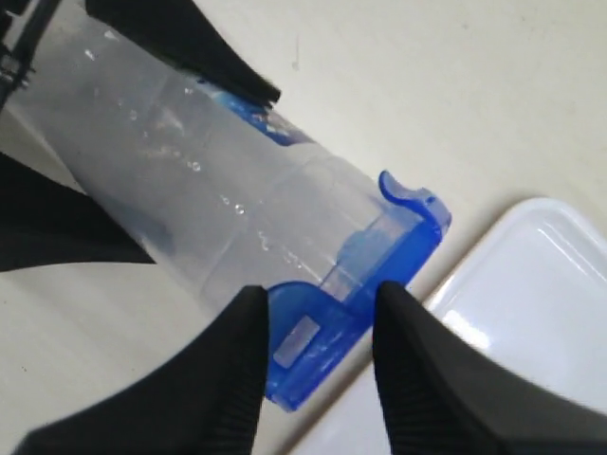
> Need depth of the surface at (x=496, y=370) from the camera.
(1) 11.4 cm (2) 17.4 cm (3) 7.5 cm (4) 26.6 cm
(3) 7.5 cm
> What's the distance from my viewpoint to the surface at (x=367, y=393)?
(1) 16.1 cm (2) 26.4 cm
(2) 26.4 cm
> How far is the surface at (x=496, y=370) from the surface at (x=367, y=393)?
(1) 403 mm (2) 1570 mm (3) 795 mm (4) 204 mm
(4) 204 mm
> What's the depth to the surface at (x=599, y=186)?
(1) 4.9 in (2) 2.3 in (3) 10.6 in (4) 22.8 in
(3) 10.6 in
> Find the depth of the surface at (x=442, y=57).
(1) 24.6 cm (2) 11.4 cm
(1) 24.6 cm
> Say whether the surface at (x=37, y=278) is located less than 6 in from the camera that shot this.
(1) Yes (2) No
(2) No
